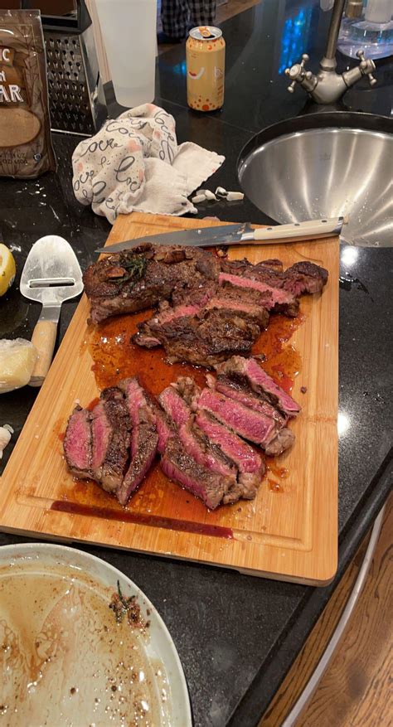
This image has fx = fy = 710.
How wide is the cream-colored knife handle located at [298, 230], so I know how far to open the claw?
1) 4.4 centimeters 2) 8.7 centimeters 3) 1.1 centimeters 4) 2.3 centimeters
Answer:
4
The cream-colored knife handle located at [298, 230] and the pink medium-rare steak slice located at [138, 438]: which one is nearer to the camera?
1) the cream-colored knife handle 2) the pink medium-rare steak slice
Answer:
2
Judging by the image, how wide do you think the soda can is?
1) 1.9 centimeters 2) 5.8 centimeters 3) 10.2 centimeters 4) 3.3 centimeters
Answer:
2
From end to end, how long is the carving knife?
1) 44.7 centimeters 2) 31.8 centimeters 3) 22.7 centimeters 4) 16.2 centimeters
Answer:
2
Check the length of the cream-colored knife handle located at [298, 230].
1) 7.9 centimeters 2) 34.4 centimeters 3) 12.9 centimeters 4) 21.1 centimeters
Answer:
3
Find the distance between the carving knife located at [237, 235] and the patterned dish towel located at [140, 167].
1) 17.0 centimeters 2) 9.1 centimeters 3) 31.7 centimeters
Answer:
1
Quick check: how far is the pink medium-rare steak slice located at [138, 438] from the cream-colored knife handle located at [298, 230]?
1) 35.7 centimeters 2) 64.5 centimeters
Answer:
1
